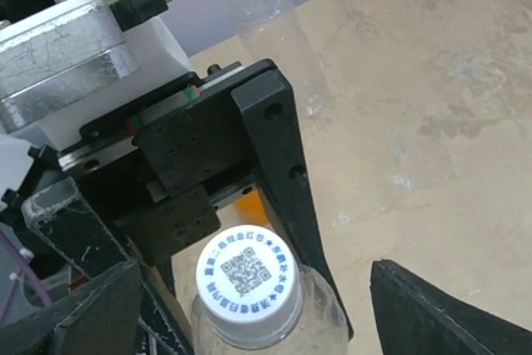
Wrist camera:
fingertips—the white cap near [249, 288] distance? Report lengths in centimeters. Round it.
1
